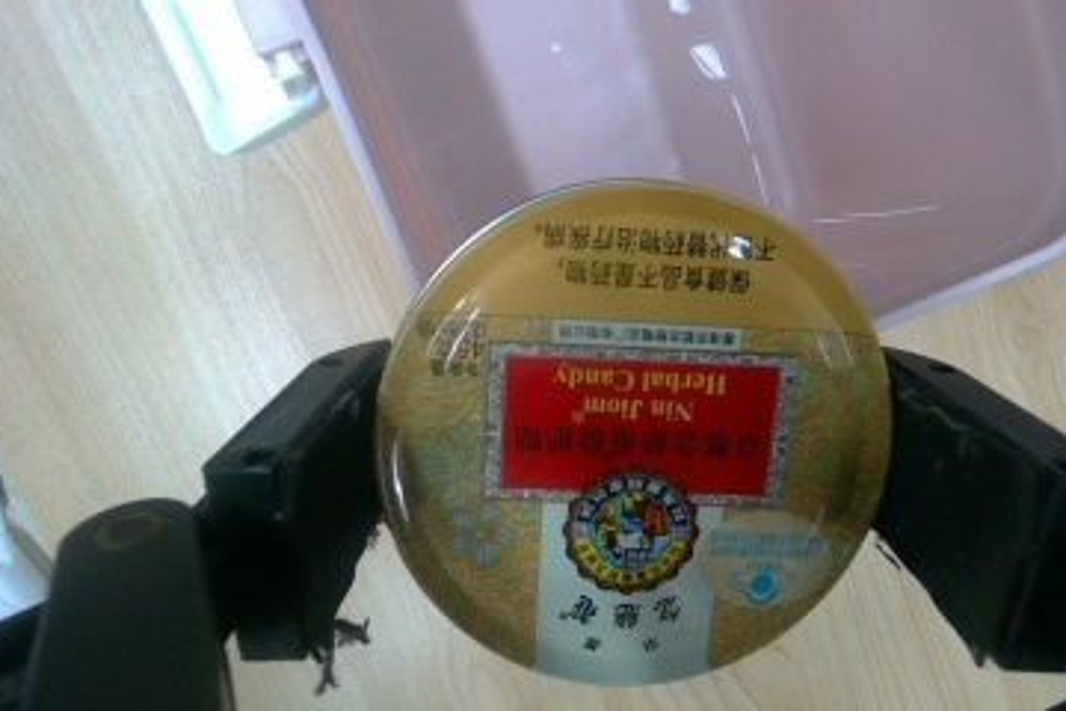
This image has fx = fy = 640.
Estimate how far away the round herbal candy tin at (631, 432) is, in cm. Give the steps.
Actual size ≈ 6.5 cm
Opposite edges: (380, 432), (886, 432)
Size in pixels = 886 − 380 = 506 px
Depth = focal length × actual size / size in pixels = 640 × 6.5 / 506 = 8.2 cm
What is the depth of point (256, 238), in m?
0.235
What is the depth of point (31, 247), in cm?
22.4
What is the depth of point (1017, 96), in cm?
15.7
